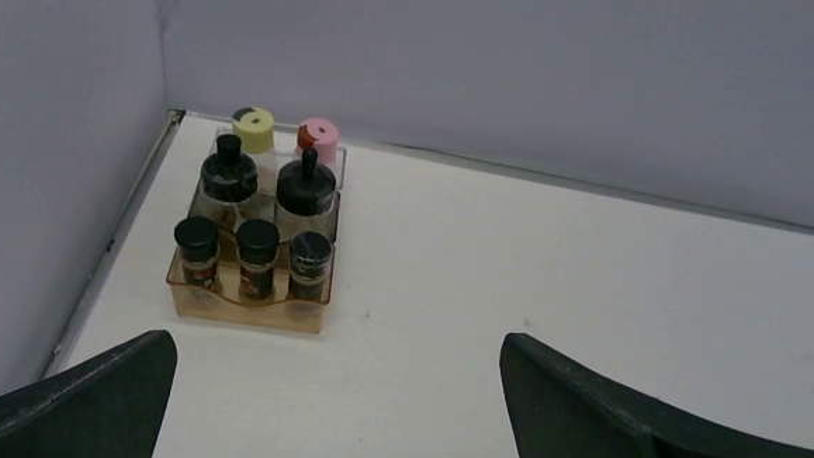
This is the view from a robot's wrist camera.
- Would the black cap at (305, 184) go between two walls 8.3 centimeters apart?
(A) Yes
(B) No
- (A) Yes
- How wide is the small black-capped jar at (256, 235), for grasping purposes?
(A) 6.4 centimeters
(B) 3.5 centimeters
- (B) 3.5 centimeters
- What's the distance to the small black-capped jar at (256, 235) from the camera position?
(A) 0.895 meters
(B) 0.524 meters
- (B) 0.524 meters
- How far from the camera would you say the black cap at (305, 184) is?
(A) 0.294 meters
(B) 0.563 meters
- (B) 0.563 meters
